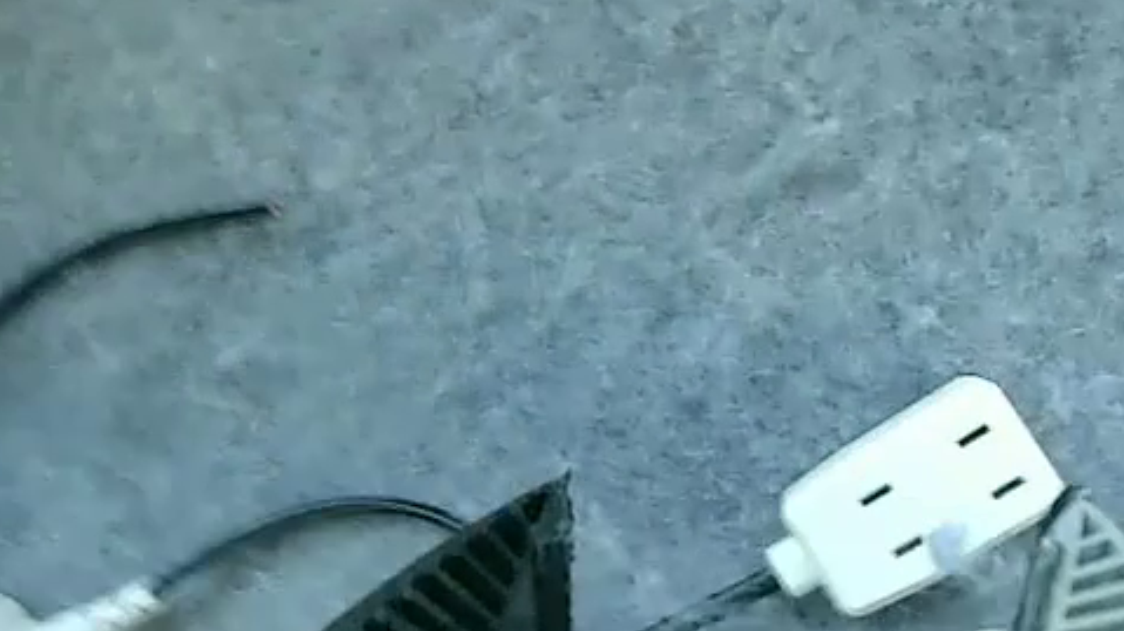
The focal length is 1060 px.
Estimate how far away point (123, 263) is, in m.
0.254
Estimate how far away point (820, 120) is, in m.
0.224
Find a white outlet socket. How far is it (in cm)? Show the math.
Position in the image: (916, 496)
Edge pixels: (785, 591), (1026, 428)
Size in the image = sqrt((1026 - 785)^2 + (591 - 428)^2) = 291 px
True size ≈ 6.1 cm
Distance = focal length * true size / size in the image = 1060 * 6.1 / 291 = 22.2 cm
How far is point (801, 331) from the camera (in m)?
0.227
